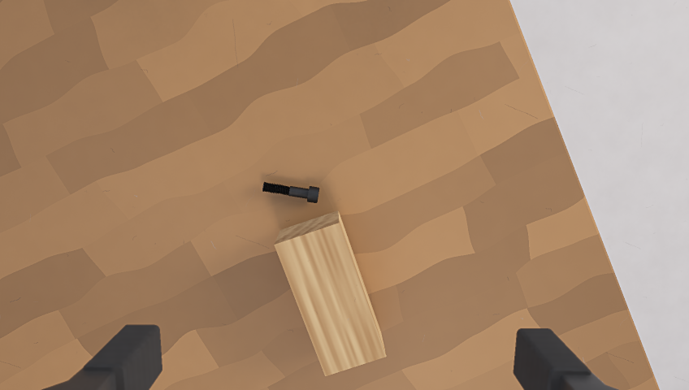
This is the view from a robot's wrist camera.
**Question:** Need depth of the block at 330,293 from the camera. Use metres.
**Answer:** 0.243 m.

**Question:** Distance of the bolt at 293,191 from the lens? Use metres.
**Answer:** 0.253 m.

**Question:** distance camera the spot at pixel 238,383
Use metres.
**Answer:** 0.284 m.

